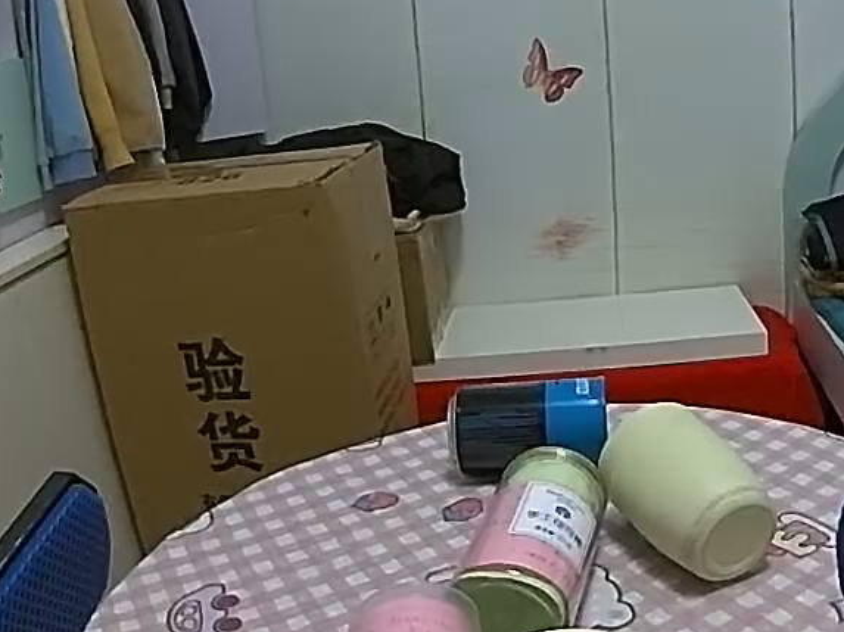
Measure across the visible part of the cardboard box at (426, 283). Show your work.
Actual size ≈ 27.8 cm
Opposite edges: (426, 217), (426, 364)
Size in pixels = 364 − 217 = 147 px
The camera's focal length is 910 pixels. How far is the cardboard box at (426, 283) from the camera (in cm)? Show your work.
Distance = focal length × actual size ÷ size in pixels = 910 × 27.8 ÷ 147 = 172.1 cm
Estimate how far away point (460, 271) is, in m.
1.963
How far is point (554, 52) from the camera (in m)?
1.838
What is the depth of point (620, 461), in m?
0.528
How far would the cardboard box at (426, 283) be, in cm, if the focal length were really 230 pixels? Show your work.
Distance = focal length × actual size ÷ size in pixels = 230 × 27.8 ÷ 147 = 43.5 cm
